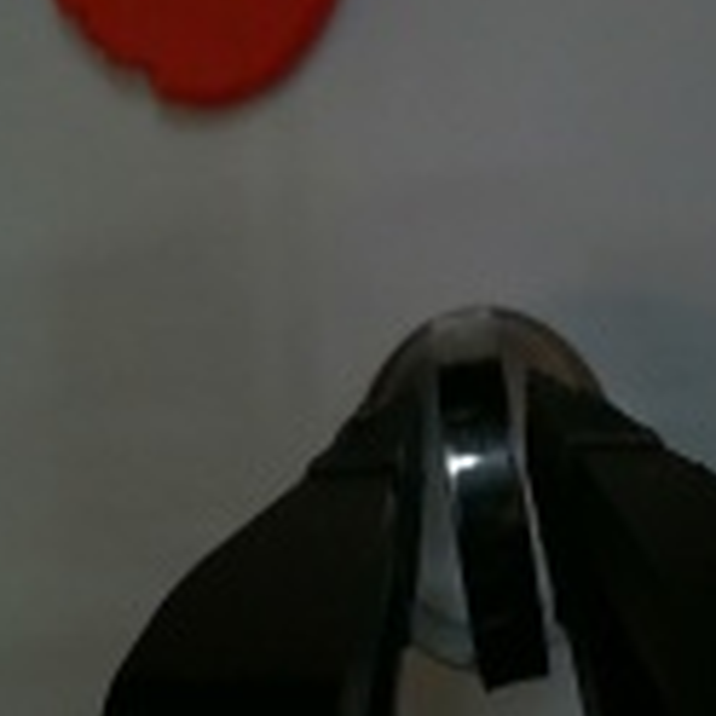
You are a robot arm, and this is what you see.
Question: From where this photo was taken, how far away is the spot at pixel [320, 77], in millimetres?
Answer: 213 millimetres

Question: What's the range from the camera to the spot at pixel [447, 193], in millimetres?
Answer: 208 millimetres

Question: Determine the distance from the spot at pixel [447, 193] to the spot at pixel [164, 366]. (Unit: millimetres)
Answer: 73 millimetres

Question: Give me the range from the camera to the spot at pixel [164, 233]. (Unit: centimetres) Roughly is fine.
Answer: 22 centimetres

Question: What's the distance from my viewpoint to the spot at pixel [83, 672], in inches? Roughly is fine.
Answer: 9 inches

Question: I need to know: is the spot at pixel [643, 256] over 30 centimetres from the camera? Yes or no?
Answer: no

